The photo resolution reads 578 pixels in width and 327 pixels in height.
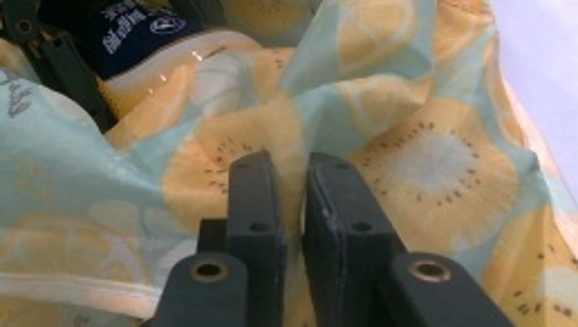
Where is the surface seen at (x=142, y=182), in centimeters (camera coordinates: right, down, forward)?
(-3.1, 0.4, 10.2)

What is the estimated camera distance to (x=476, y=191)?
0.402ft

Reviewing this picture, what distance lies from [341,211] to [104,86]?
4.60 inches

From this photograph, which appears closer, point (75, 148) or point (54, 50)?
point (75, 148)

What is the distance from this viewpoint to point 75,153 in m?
0.10

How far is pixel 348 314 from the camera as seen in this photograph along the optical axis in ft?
0.26

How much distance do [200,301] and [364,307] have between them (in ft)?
0.10

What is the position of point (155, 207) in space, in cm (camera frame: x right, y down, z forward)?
(-2.8, 0.9, 10.1)

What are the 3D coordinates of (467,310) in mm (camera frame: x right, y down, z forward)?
(22, 19, 63)

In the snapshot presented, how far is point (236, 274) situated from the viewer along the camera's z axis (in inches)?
2.64

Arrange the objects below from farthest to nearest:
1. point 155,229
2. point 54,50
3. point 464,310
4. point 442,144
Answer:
point 54,50 → point 442,144 → point 155,229 → point 464,310

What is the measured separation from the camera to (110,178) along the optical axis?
0.333ft

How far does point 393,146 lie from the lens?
12.4 cm

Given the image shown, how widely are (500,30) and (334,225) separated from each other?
23.0 cm

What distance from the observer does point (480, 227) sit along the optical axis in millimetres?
121

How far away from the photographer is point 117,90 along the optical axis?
16.4 cm

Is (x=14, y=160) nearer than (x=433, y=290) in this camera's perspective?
No

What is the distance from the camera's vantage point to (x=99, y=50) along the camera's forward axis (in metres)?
0.17

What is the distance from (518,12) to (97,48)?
0.739ft

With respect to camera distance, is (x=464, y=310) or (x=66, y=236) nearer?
(x=464, y=310)

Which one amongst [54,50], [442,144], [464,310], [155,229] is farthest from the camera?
[54,50]

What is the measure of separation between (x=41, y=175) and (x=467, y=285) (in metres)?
0.09

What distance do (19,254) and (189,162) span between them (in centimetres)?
4.5
